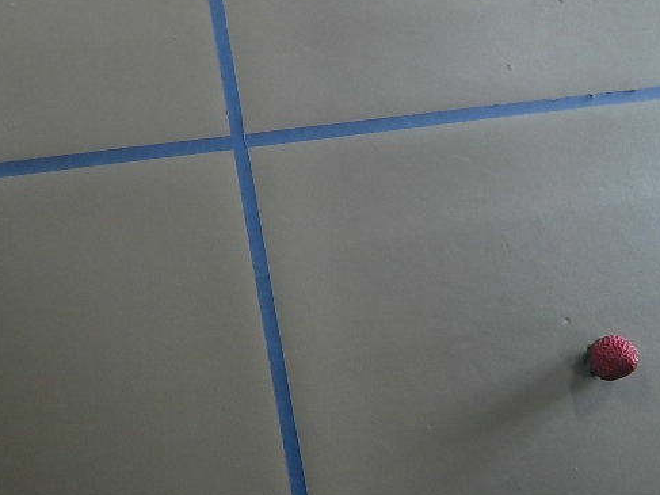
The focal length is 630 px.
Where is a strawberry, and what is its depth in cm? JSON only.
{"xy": [613, 357], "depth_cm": 41.6}
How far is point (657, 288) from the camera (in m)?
0.46
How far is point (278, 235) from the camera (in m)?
0.42
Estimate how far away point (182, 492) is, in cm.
39.4
